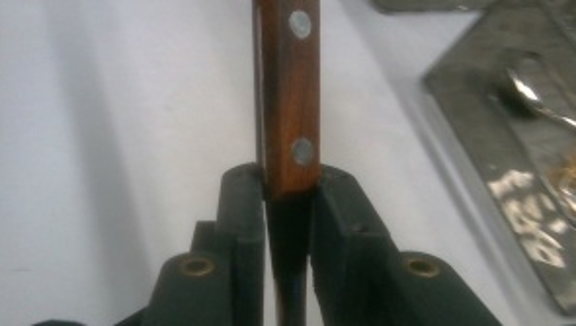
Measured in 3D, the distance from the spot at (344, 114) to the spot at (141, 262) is 13 cm.
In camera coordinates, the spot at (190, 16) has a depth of 22 cm.
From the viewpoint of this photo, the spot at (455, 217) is 22 cm away.
